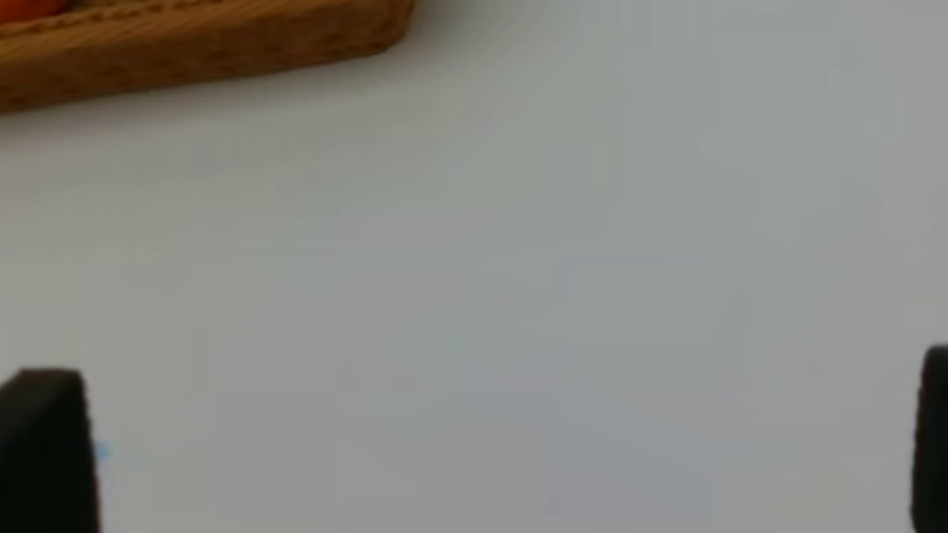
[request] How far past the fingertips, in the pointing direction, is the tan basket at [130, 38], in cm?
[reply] 37.1 centimetres
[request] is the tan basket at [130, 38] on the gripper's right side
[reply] no
